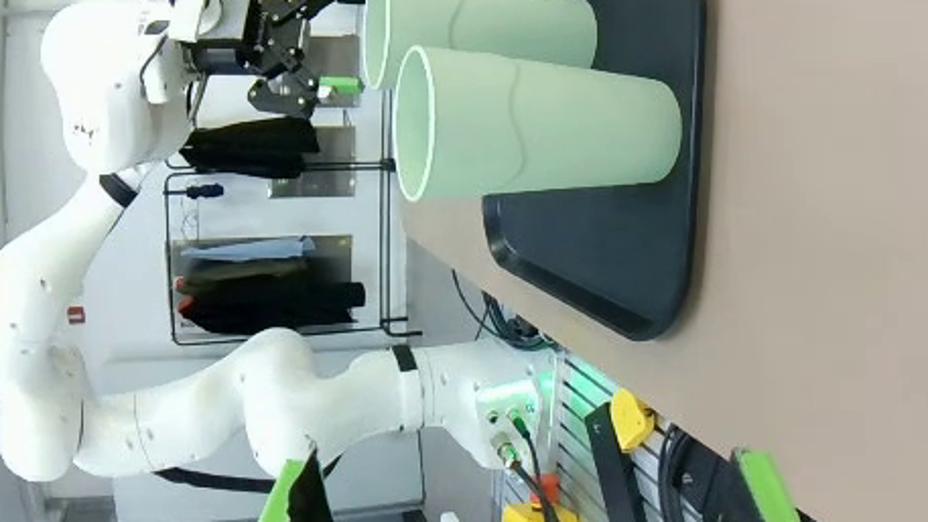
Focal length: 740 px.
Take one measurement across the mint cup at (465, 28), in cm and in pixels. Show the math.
Real size ≈ 17.0 cm
Edge pixels: (364, 28), (595, 28)
Size in the image = 595 - 364 = 231 px
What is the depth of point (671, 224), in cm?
44.8
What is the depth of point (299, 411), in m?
0.864
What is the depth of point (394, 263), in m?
4.251
